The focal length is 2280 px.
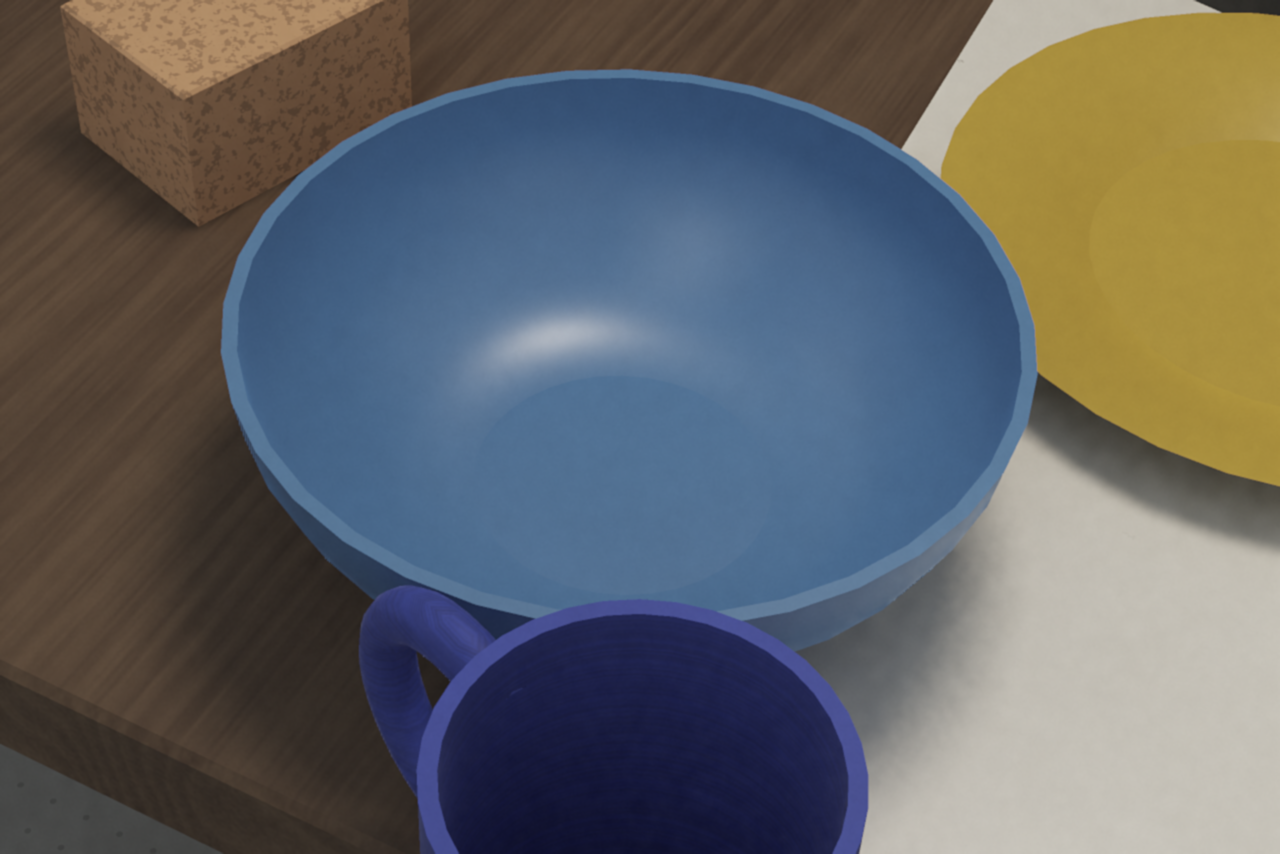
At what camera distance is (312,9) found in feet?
1.747

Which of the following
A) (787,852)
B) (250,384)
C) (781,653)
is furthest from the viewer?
(250,384)

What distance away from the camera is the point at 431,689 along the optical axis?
0.443 metres

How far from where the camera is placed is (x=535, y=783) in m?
0.381

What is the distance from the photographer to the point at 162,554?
1.523 feet

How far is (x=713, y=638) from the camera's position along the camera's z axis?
1.173ft

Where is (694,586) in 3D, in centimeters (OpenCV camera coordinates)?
(1.1, 3.2, 45.8)

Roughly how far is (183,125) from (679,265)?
0.116m

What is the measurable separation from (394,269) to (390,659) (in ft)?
0.424

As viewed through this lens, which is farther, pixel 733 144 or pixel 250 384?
pixel 733 144

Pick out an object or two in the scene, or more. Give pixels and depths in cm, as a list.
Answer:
- box (232, 88): 51.7 cm

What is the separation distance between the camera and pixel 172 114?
1.690 ft

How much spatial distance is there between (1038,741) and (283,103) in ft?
0.754

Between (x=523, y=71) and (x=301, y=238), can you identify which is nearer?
(x=301, y=238)

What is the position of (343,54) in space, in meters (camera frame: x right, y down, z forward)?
(-0.070, -0.088, 0.538)

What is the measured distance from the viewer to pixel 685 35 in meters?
0.597

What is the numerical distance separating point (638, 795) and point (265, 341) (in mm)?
127

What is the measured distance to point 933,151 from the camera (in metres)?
0.567
